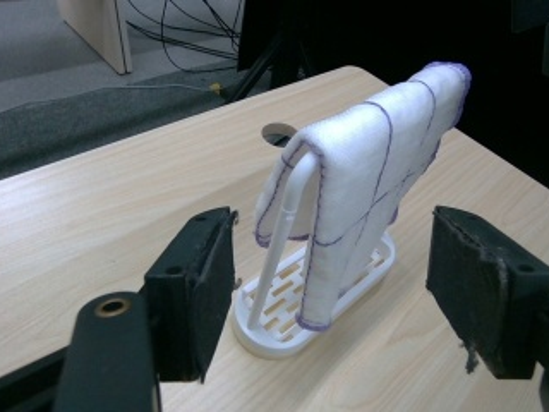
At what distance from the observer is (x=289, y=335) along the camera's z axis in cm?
28.0

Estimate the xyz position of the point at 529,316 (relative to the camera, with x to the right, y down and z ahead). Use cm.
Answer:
(4.8, 2.1, 6.6)

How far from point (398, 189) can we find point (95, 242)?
25.5 centimetres

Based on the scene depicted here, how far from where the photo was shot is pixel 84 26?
1.625 meters

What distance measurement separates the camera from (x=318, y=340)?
0.976 ft

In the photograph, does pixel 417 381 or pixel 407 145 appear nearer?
pixel 407 145

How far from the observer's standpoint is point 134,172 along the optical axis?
39.0 cm

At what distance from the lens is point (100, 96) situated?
4.771ft

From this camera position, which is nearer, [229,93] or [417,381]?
[417,381]

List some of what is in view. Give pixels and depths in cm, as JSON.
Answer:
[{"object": "rack", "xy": [283, 330], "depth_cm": 28.7}, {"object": "cloth", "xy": [369, 181], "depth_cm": 17.9}]

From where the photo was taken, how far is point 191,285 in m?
0.072

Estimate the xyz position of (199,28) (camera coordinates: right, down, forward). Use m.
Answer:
(-0.378, -0.911, 1.938)

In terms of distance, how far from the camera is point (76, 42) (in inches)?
65.87

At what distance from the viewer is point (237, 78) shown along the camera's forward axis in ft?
5.539

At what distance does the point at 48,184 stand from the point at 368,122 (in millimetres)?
323

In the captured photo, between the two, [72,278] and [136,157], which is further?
[136,157]

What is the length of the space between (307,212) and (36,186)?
0.294 meters

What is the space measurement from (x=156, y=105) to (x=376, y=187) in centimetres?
142.8
